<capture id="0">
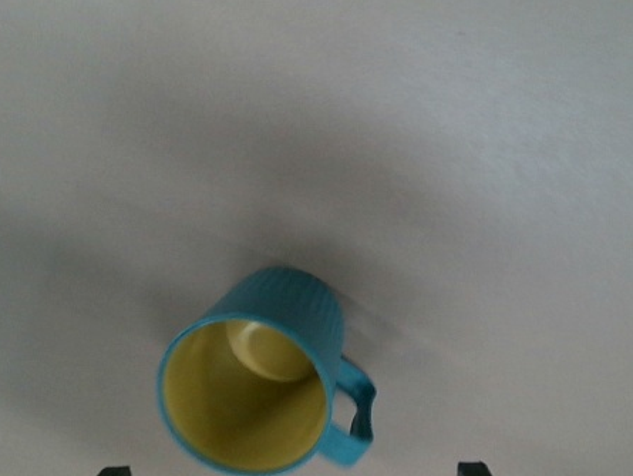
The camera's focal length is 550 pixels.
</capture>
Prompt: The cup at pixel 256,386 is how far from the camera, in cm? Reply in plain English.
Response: Close to 32.2 centimetres.

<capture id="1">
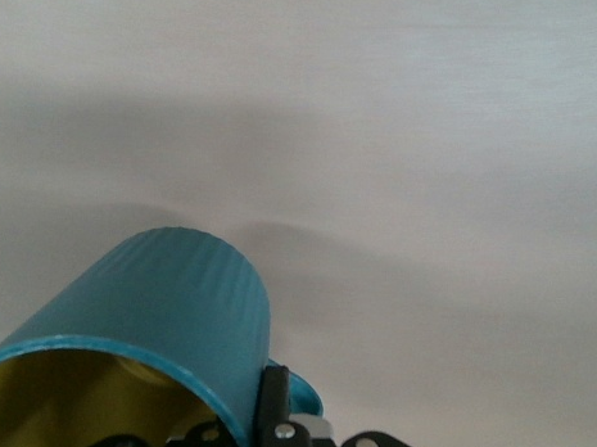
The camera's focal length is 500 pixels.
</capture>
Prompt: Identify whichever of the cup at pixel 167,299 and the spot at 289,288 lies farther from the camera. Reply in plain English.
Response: Looks like the spot at 289,288.

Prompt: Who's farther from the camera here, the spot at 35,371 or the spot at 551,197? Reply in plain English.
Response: Probably the spot at 551,197.

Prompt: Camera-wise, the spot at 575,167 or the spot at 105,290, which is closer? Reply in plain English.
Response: The spot at 105,290 sits closer.

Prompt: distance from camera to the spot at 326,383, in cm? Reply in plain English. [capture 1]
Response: Approximately 27.2 centimetres.

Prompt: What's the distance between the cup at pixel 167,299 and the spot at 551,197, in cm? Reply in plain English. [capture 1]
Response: Around 19.5 centimetres.

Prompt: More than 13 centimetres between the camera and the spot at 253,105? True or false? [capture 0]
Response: True

